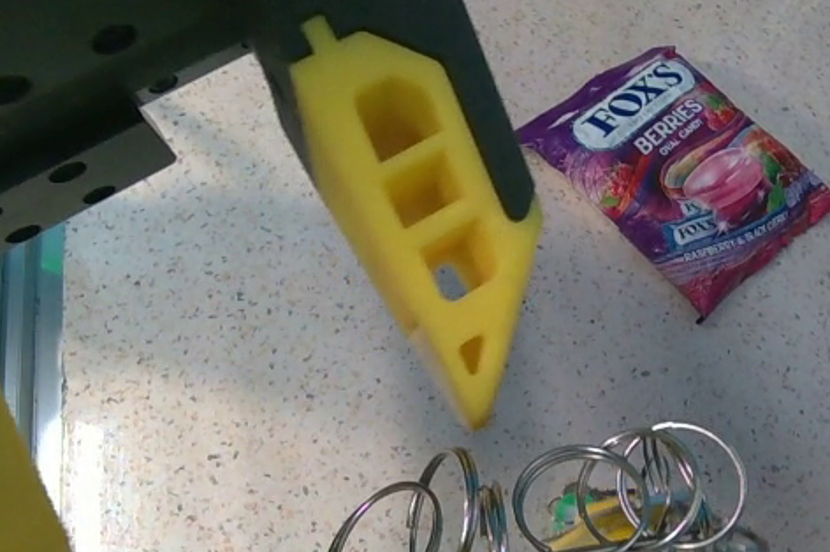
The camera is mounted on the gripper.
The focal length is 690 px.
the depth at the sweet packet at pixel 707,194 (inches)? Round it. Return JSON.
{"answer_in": 16}
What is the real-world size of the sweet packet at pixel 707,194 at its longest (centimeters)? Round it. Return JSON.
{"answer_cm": 16}
